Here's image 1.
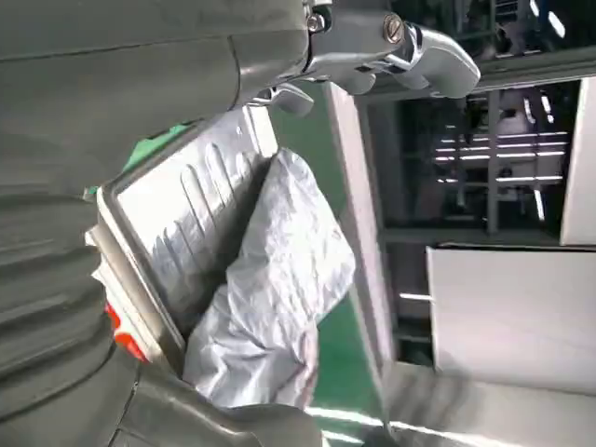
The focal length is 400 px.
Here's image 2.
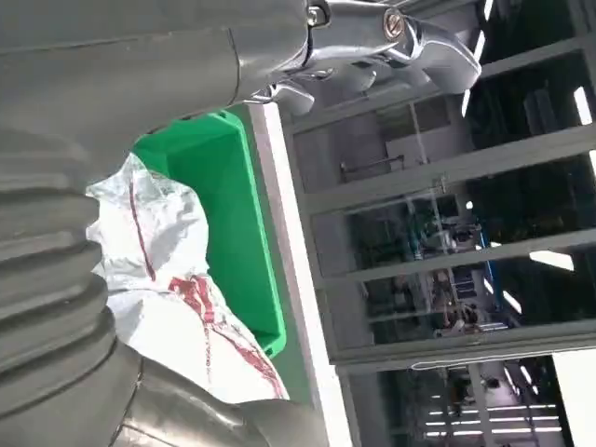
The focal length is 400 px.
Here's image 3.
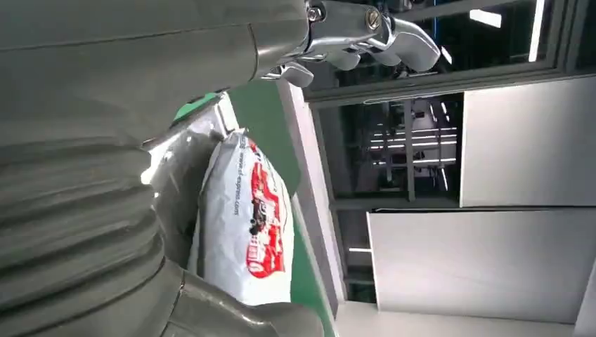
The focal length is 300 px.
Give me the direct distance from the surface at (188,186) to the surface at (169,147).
around 5.6 cm

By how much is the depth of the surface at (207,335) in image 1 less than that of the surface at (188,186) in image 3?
5.8 cm

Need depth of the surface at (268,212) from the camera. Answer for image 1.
around 39.4 cm

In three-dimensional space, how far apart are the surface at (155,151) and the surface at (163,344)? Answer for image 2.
around 36.2 cm

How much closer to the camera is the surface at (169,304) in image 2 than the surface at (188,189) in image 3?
12.4 cm

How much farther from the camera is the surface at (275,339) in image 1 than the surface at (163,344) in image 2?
10.6 cm

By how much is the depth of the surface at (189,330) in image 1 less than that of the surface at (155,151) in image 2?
18.9 cm

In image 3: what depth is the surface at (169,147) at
around 34.9 cm

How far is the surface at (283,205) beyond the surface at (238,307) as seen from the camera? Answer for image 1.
around 6.6 cm

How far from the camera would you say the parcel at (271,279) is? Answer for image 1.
around 34.9 cm

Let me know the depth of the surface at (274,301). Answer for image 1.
around 34.6 cm

